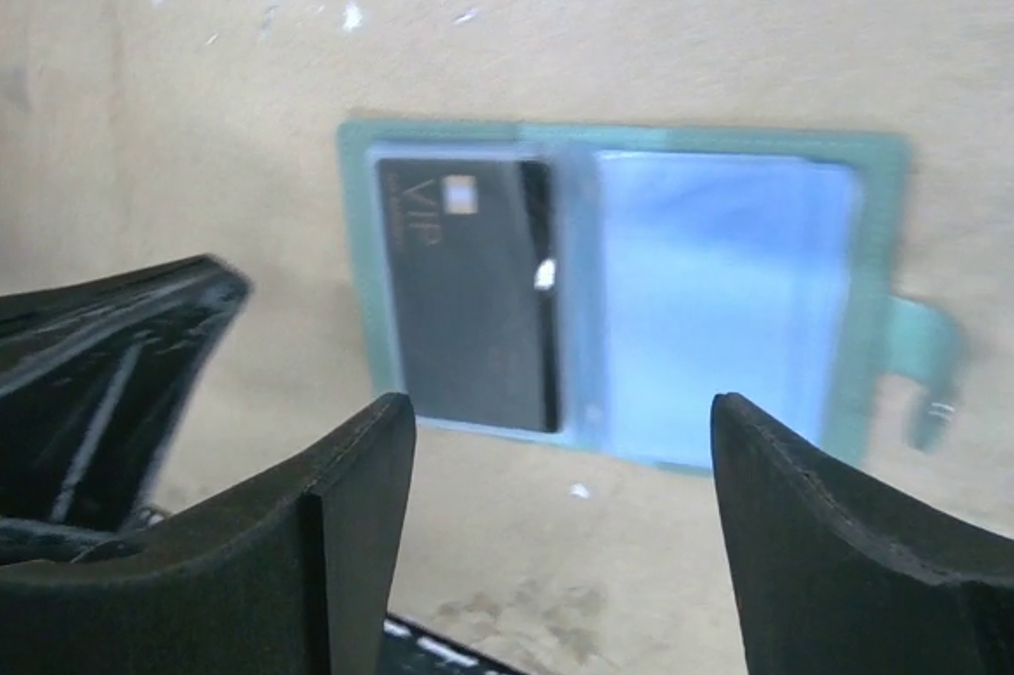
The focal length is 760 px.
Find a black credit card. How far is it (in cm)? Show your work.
Position in the image: (470, 241)
Opposite edges: (463, 160), (474, 423)
Size in the image = sqrt((474 - 463)^2 + (423 - 160)^2) = 263 px
Physical size: about 8.6 cm
Distance = focal length * physical size / size in the image = 760 * 8.6 / 263 = 24.9 cm
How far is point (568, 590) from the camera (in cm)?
27.8
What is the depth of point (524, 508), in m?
0.270
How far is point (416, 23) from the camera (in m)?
0.214
